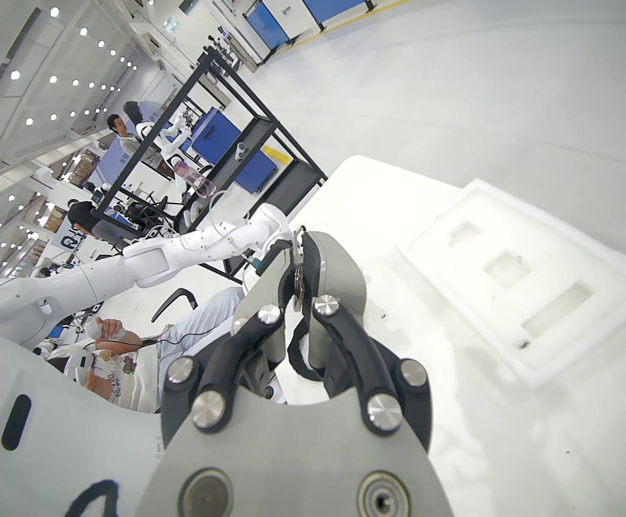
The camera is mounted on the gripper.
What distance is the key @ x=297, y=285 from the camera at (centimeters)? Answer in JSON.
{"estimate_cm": 11.9}

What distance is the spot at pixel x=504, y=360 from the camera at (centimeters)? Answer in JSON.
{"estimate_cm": 29.9}

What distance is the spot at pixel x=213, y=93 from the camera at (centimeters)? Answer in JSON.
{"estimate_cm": 437.0}

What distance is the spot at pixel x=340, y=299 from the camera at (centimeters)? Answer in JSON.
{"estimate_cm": 9.8}

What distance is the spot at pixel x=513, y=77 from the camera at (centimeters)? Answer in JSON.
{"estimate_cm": 126.1}

